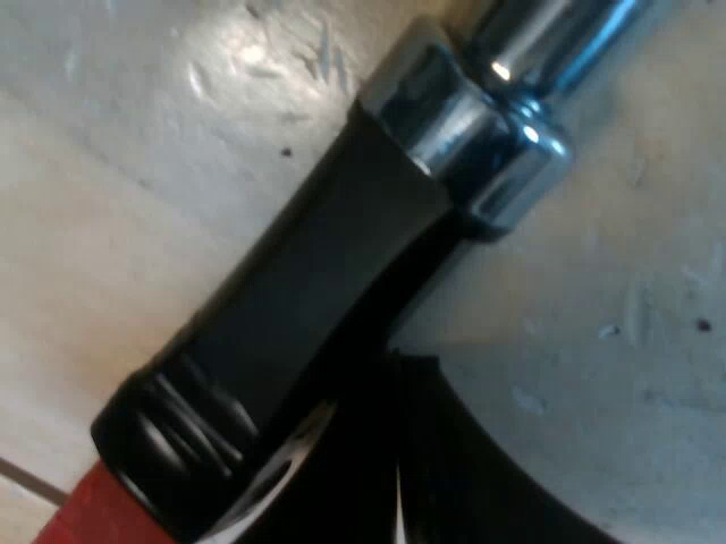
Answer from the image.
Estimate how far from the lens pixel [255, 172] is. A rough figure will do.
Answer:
0.11 m.
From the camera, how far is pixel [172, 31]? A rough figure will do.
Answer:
0.10 m.
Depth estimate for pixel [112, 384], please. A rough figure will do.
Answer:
0.13 m.
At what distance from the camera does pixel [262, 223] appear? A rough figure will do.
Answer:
0.11 m.
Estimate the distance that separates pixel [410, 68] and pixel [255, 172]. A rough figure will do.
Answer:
0.03 m.
